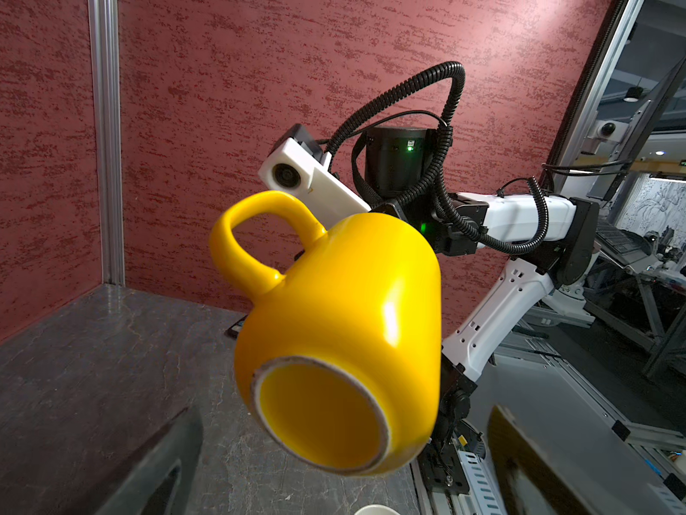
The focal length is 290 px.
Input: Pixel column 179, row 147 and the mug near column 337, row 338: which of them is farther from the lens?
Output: pixel column 179, row 147
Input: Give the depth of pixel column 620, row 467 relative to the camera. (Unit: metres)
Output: 0.560 metres
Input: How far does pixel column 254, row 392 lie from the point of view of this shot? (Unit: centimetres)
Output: 9.7 centimetres
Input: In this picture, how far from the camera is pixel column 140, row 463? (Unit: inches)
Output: 2.7 inches
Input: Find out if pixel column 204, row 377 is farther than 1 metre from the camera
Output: no
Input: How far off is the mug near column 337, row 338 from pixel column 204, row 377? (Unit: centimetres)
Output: 54.0 centimetres
